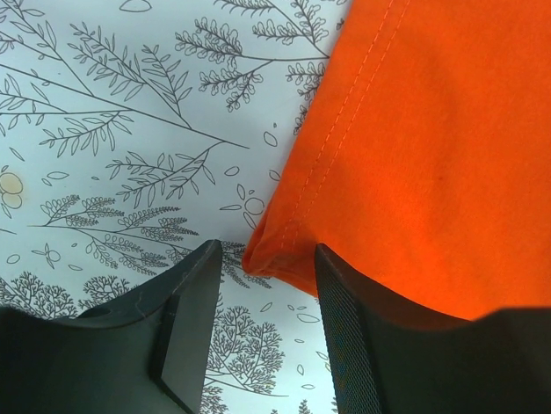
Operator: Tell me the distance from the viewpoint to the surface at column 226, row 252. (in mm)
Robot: Estimated at 155 mm.
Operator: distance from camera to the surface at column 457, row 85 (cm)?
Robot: 13.2 cm or so.
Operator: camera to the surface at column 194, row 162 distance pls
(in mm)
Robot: Somewhere near 142 mm.
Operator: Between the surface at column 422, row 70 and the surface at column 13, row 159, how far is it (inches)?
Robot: About 6.7 in apart.
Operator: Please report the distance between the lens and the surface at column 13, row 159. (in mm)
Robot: It's about 142 mm away.
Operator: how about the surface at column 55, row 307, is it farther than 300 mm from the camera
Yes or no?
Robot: No.
